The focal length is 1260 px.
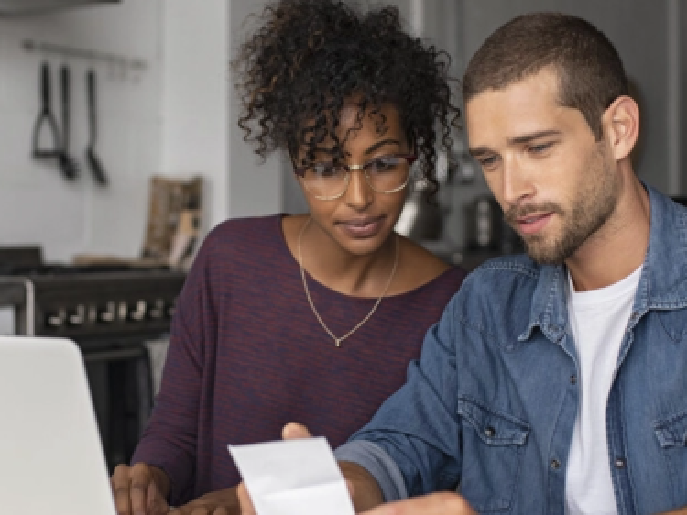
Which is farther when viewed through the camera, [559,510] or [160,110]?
[160,110]

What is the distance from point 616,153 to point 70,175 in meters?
2.66

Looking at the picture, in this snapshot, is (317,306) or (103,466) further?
(317,306)

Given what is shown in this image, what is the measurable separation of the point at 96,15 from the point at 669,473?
2974 millimetres

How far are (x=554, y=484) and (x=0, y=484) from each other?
610 millimetres

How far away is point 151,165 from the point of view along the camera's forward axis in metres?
4.08

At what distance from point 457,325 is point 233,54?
2540mm

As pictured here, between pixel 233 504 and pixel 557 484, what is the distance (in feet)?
1.16

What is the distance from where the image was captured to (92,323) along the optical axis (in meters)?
3.10

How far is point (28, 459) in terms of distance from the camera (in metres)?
0.96

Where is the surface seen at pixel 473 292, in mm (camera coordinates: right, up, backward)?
(154, -41, -1488)

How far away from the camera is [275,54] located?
5.51 feet

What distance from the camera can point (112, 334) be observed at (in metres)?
3.17

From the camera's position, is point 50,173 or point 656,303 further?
point 50,173

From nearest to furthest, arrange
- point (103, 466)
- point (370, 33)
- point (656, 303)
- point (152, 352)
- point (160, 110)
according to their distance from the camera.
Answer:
point (103, 466), point (656, 303), point (370, 33), point (152, 352), point (160, 110)

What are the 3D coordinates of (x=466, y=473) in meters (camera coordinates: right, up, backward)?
(0.14, -0.25, -1.43)

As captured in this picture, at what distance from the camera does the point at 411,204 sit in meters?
4.77

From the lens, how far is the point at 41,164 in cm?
374

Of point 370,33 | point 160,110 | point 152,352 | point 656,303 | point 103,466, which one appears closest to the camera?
point 103,466

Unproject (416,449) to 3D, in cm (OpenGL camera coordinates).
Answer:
(8, -22, -141)

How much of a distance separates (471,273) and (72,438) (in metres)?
0.70

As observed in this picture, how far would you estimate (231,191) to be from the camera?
3.95m

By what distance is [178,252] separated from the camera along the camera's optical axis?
12.7ft
